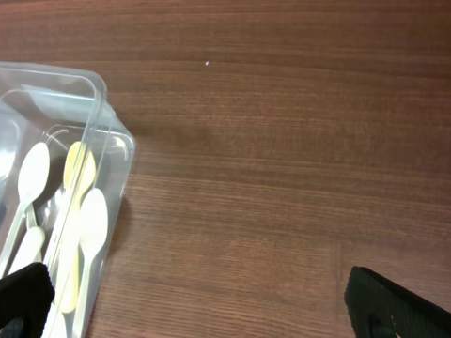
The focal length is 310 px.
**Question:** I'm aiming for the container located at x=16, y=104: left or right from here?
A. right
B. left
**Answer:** B

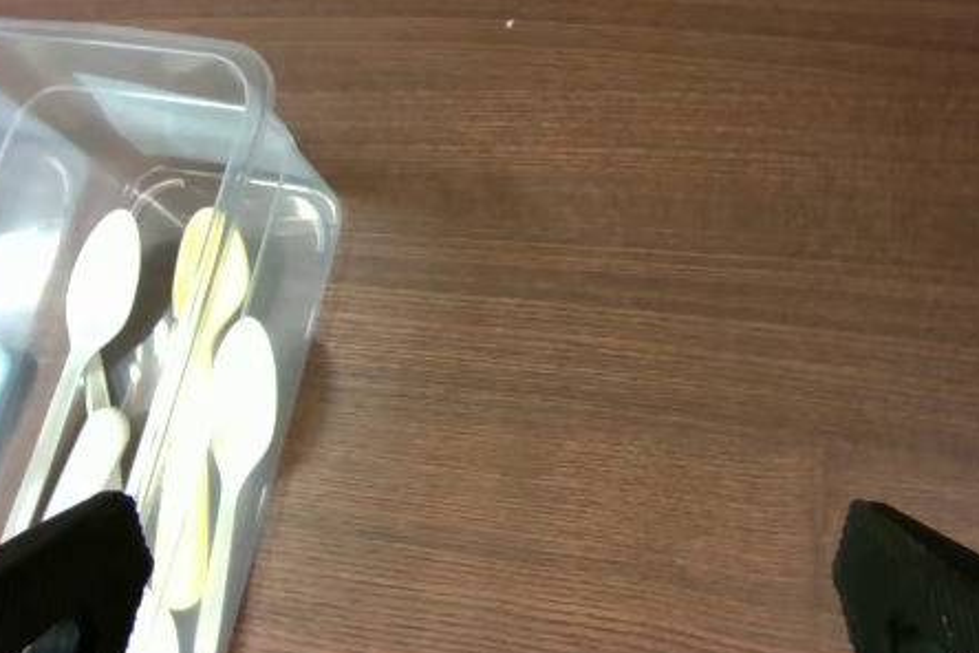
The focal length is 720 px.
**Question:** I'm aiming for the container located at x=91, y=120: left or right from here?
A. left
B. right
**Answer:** A

